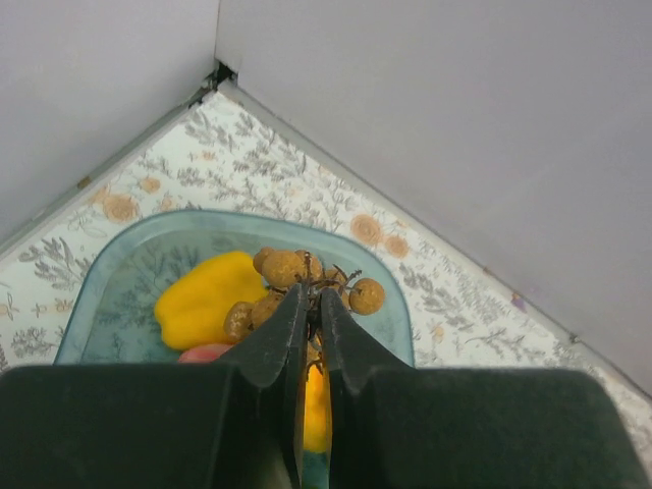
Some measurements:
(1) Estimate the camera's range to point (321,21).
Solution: 0.383 meters.
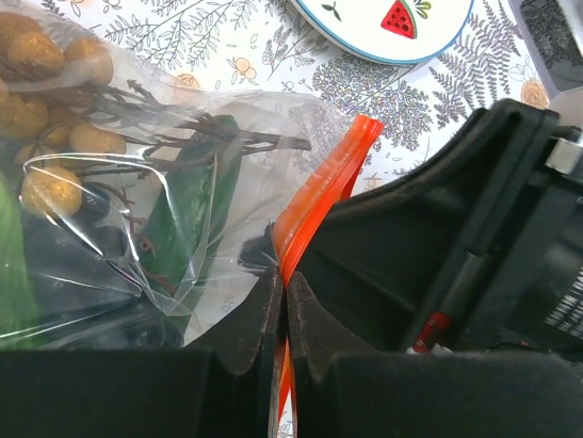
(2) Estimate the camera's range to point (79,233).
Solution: 0.222 meters.
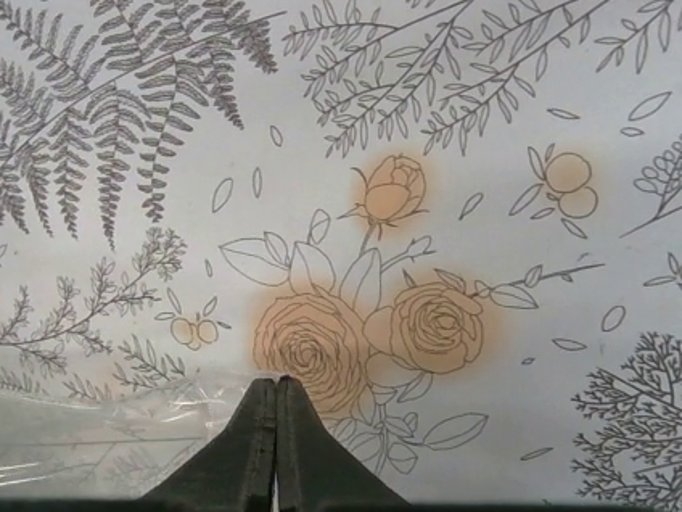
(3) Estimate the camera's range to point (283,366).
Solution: 0.199 meters.
